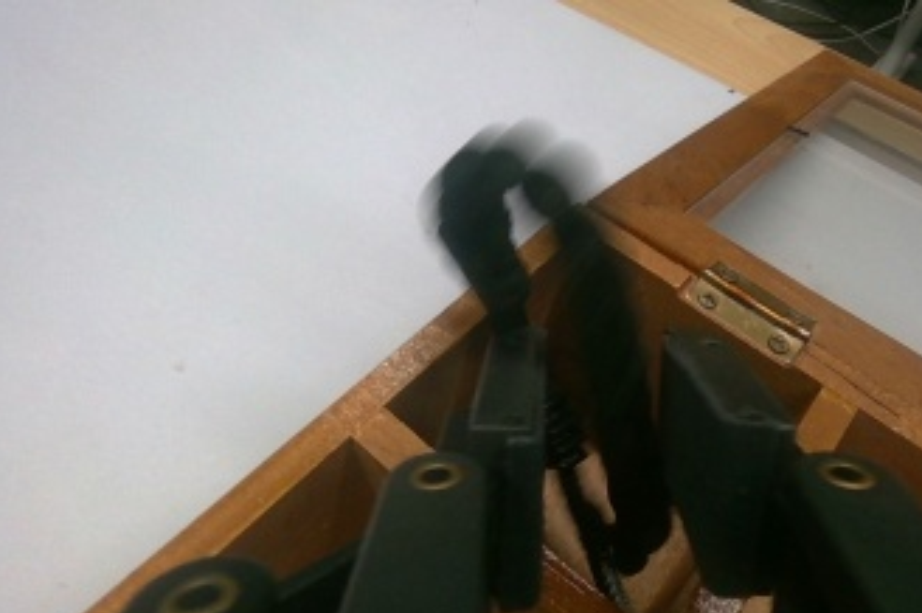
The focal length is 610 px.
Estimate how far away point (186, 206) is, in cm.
19.0
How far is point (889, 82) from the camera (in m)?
0.25
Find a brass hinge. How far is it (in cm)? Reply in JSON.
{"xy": [740, 305], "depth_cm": 12.4}
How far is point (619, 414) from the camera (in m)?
0.09
